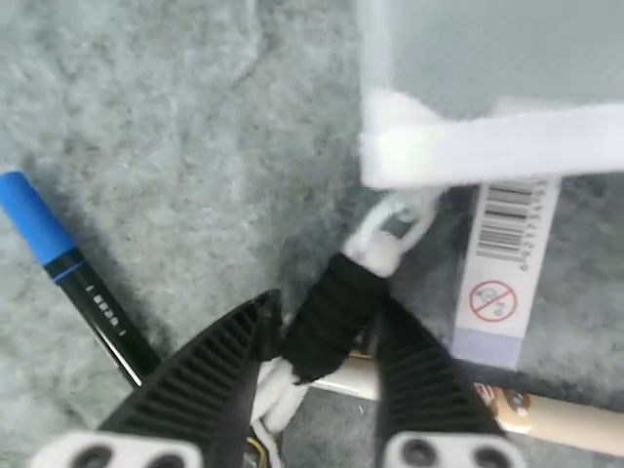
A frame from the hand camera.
Given point (288,134) and point (1,390), return the one closer to the camera. -> Point (288,134)
More than 0.2 m between the camera and point (36,87)? (Y/N) -> N
What's the distance to point (211,263) from the camera position, in m? -> Approximately 0.123 m
depth check: point (476,390) vs point (296,233), which is farther -> Point (296,233)
How far does point (348,269) lie from the point of view of this shot, in m? -> Approximately 0.105 m
Give me the direct distance from point (296,233) to point (1,390). Answer in m. -> Approximately 0.116 m
How far is point (211,263) from point (288,134), in m? -> Approximately 0.042 m
